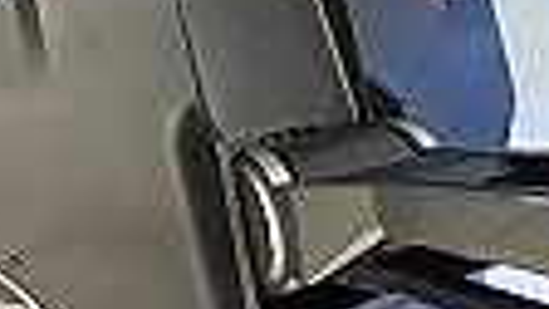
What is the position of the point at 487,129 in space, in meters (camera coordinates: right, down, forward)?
(0.268, -0.031, 0.579)

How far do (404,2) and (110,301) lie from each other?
458 millimetres

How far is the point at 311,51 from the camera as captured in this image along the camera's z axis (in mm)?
514

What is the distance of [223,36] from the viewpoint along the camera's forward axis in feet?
1.557

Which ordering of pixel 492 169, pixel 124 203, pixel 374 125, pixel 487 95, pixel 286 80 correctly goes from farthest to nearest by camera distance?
pixel 487 95
pixel 286 80
pixel 374 125
pixel 124 203
pixel 492 169

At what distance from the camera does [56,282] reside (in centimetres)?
35.3

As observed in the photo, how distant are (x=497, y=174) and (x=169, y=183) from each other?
0.261 meters

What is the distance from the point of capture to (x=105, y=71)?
38.8 cm

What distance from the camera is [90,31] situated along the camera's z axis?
0.388m

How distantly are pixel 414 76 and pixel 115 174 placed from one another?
1.175 ft

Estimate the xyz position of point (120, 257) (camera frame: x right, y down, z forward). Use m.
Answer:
(-0.132, 0.088, 0.370)

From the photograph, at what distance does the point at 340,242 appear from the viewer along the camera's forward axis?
0.303 meters

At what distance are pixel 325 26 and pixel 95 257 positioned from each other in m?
0.354

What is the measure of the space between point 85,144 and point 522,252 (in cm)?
32.6

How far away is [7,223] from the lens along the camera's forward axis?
347 mm

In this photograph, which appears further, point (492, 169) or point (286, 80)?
point (286, 80)

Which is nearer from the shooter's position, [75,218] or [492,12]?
[75,218]

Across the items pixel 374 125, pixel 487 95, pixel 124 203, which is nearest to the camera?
pixel 124 203

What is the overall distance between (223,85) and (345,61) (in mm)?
150

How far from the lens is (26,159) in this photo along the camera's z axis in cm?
35.8

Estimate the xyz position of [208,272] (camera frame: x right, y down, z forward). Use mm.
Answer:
(-59, 105, 391)

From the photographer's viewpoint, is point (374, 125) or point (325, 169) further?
point (374, 125)

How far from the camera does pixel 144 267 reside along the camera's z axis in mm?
375
